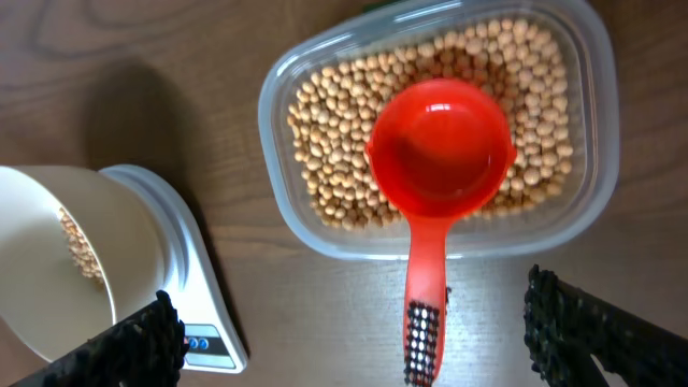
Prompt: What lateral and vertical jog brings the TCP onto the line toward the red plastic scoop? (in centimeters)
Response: right: 4.9 centimeters, up: 1.9 centimeters

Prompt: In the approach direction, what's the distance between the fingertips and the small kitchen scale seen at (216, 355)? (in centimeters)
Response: 17.0 centimeters

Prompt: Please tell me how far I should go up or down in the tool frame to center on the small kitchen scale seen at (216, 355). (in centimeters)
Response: down: 21.6 centimeters

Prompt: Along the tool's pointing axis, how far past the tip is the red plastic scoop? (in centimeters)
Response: 9.3 centimeters

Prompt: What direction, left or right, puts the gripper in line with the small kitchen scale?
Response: left

